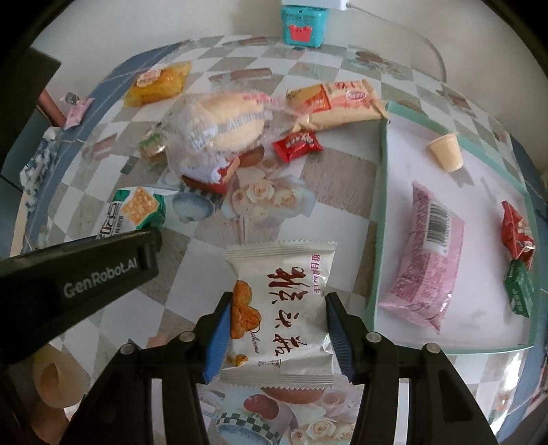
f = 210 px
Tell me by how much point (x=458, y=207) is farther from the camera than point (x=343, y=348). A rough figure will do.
approximately 0.08 m
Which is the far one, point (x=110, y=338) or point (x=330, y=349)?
point (x=110, y=338)
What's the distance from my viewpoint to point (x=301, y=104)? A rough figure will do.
approximately 0.16 m
